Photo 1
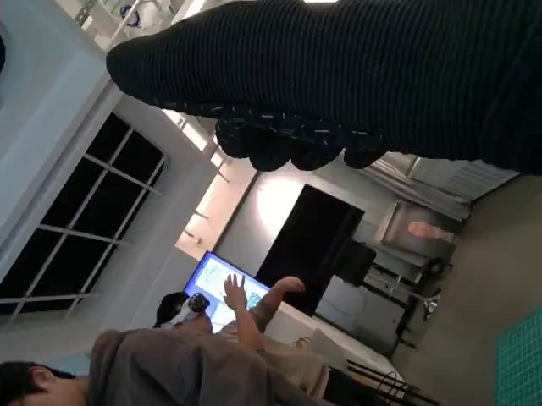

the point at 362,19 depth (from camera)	6.6cm.
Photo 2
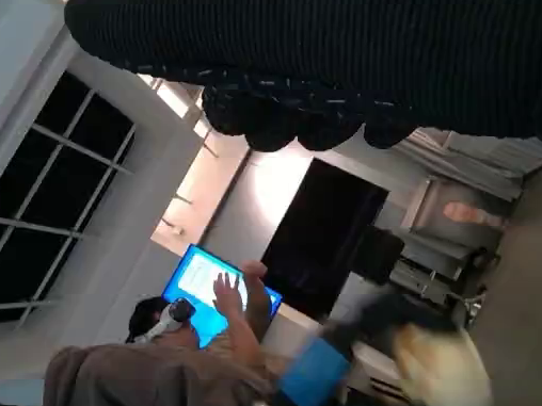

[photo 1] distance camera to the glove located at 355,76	6.7cm.
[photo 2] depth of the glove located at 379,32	6.2cm.
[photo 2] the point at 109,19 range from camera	8.0cm.
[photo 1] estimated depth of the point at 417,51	6.1cm.
